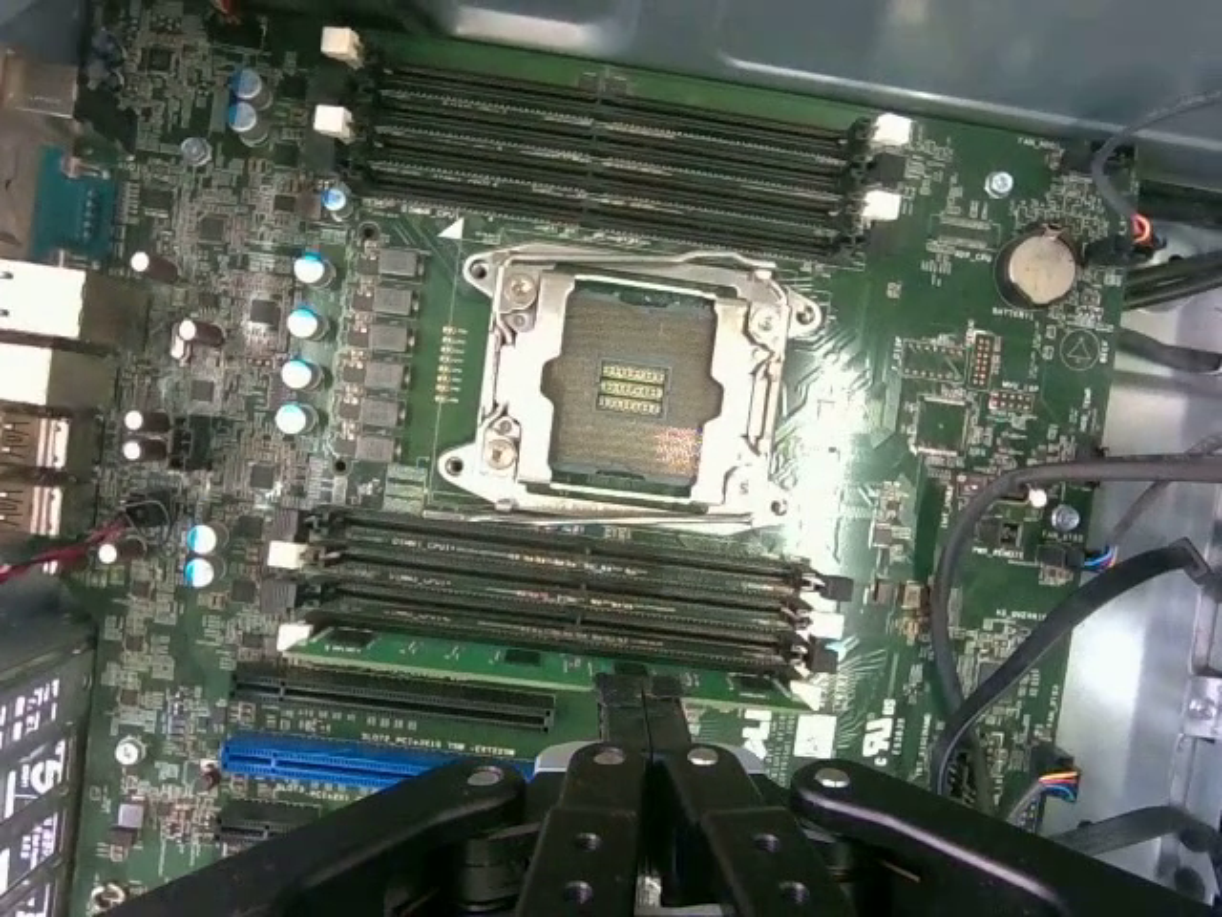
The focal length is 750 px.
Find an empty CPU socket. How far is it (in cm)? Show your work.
Location: (631, 394)
Edge pixels: (488, 368), (779, 403)
Size in pixels = sqrt((779 - 488)^2 + (403 - 368)^2) = 293 px
True size: about 8.3 cm
Depth = focal length * true size / size in pixels = 750 * 8.3 / 293 = 21.2 cm
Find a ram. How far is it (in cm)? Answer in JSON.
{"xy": [554, 652], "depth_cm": 21.5}
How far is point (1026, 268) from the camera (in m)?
0.216
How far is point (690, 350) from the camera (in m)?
0.214
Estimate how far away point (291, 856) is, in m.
0.081
